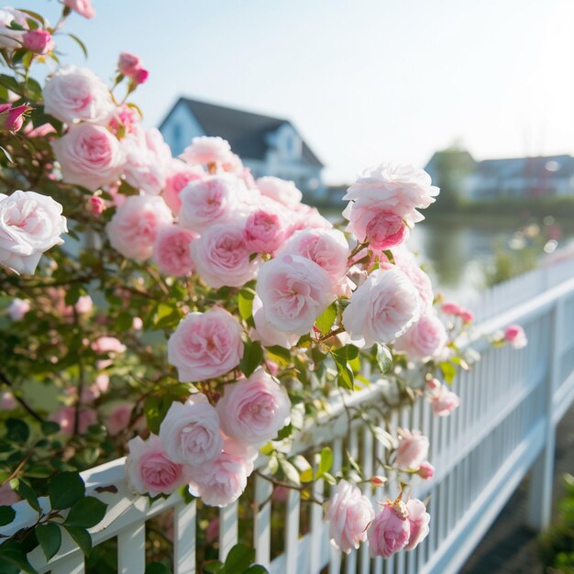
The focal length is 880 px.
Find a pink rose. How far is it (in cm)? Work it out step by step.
Position in the image: (391, 192)
Endpoints: (343, 197), (437, 188)
Apparent size = √((437 - 343)² + (197 - 188)²) = 94 px
Real size ≈ 8.5 cm
Distance = focal length × real size / apparent size = 880 × 8.5 / 94 = 79.6 cm
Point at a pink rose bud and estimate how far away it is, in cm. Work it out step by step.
Position in the image: (348, 516)
Endpoints: (347, 553), (348, 482)
Apparent size = √((348 - 347)² + (553 - 482)²) = 71 px
Real size ≈ 6.8 cm
Distance = focal length × real size / apparent size = 880 × 6.8 / 71 = 84.3 cm
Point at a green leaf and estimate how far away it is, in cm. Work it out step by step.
Position in the image: (86, 513)
Endpoints: (64, 523), (106, 504)
Apparent size = √((106 - 64)² + (523 - 504)²) = 46 px
Real size ≈ 4.1 cm
Distance = focal length × real size / apparent size = 880 × 4.1 / 46 = 78.4 cm
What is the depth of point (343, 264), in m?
0.788
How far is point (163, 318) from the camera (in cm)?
92.3
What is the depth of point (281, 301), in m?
0.767
